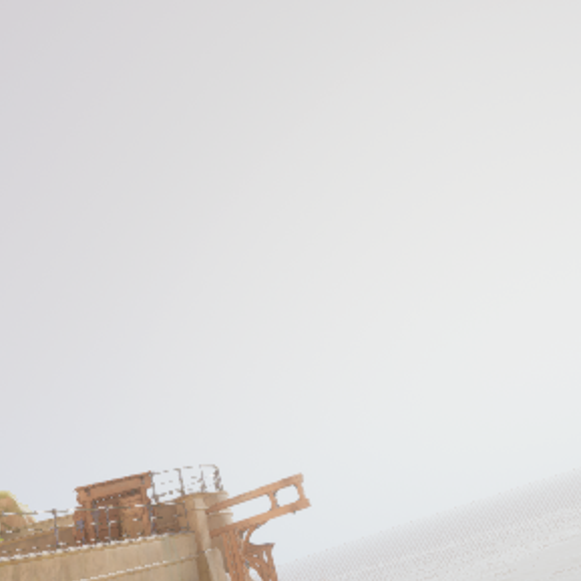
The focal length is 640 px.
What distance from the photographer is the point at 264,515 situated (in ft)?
73.2

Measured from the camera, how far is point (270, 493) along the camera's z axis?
73.7ft

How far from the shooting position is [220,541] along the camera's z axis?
912 inches

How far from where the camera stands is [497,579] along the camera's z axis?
6251cm

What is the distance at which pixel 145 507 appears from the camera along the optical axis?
71.2 feet

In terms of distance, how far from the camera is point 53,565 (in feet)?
50.4

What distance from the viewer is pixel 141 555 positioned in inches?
736
